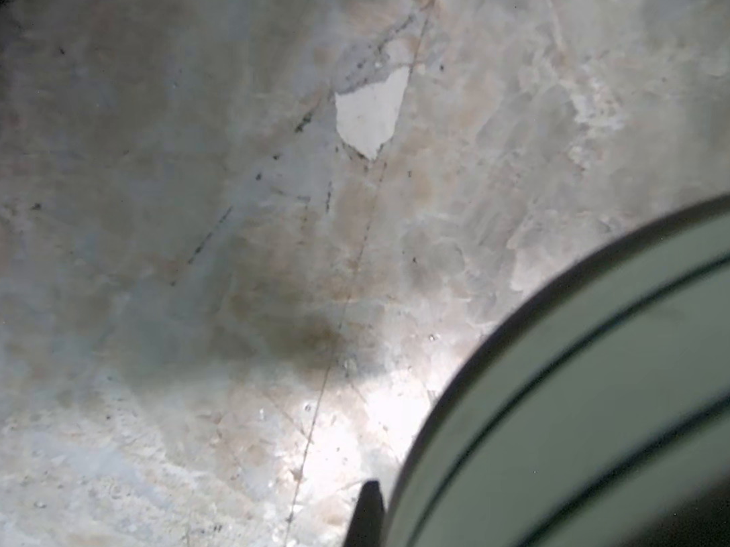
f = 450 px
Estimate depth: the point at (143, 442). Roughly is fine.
It's about 12 centimetres away.
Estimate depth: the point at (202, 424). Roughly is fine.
It's about 12 centimetres away.
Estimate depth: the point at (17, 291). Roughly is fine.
It's about 11 centimetres away.
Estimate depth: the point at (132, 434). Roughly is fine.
It's about 12 centimetres away.
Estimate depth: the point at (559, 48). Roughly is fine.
It's about 10 centimetres away.
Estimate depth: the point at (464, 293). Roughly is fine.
It's about 12 centimetres away.
